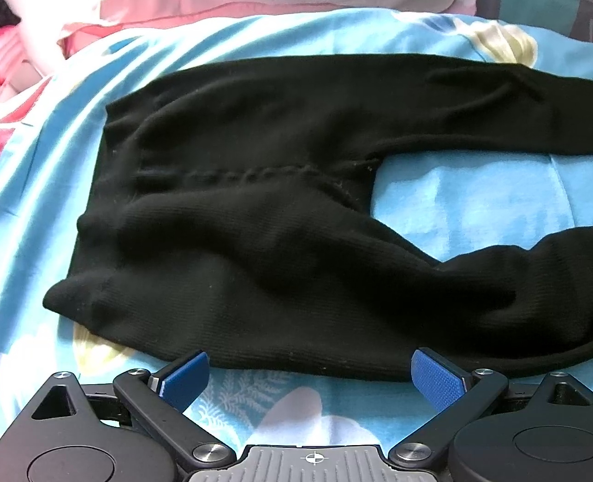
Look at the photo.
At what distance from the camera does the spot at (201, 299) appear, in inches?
9.6 in

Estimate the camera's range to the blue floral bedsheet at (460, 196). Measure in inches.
10.5 in

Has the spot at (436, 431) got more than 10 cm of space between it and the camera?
no

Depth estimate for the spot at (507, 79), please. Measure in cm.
29.0 cm

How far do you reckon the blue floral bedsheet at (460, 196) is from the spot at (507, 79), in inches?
6.5 in

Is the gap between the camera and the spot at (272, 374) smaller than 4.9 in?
no

